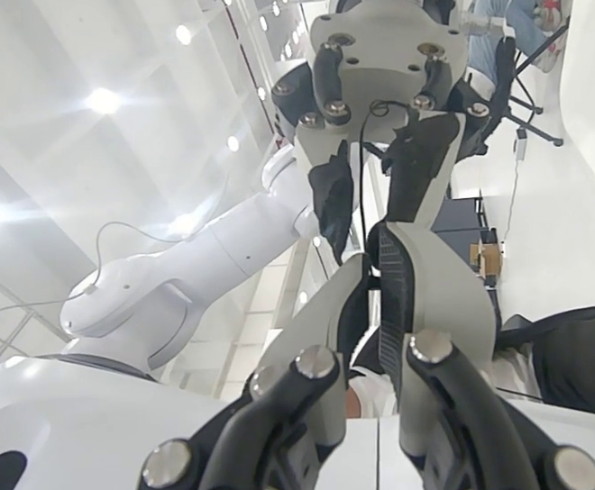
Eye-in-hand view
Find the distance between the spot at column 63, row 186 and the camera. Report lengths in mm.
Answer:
4353 millimeters.
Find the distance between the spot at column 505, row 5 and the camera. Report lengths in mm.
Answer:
2038 millimeters.
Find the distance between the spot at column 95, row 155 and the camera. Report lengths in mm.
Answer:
4574 millimeters.
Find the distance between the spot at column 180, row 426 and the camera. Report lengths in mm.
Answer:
364 millimeters.
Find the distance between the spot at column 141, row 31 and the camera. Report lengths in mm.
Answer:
4955 millimeters.
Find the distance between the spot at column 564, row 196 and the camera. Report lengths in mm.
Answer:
2290 millimeters.
